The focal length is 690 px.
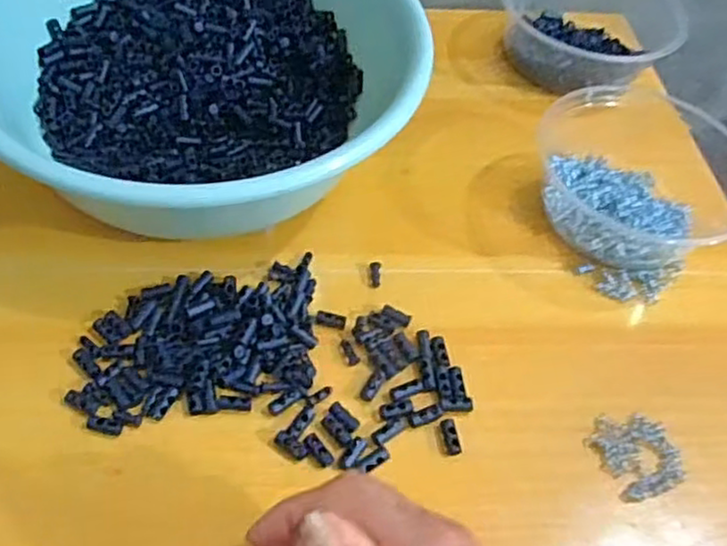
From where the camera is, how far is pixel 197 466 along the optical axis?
35.9 cm

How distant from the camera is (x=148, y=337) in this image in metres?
0.389

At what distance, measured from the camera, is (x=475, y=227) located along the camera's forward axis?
0.482 meters

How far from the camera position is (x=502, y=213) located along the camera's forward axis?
1.607 feet

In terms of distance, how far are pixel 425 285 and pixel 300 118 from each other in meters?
0.157

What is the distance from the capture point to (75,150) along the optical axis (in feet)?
1.501

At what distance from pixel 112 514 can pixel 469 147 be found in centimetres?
35.6

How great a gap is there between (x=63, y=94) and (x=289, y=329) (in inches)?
9.71

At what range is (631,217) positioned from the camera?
46.6 cm

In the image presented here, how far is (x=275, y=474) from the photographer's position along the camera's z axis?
36.2 cm

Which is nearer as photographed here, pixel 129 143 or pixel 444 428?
pixel 444 428

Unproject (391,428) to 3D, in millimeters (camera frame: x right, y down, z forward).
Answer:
(14, 84, 380)

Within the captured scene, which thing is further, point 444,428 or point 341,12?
point 341,12

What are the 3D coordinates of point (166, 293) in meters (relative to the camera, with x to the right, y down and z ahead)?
(-0.121, 0.013, 0.411)

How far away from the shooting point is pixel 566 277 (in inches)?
18.22

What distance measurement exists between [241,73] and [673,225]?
0.313 m

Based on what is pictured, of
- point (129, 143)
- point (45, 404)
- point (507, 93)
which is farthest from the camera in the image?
point (507, 93)

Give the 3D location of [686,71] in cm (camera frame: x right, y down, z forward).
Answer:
(33.0, -20.9, 73.9)

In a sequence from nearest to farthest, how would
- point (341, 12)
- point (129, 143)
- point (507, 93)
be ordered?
1. point (129, 143)
2. point (341, 12)
3. point (507, 93)

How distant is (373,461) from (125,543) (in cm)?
13.1

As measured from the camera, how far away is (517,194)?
501 millimetres

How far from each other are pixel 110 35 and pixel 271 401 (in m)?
0.302

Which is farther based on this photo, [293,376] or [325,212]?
[325,212]
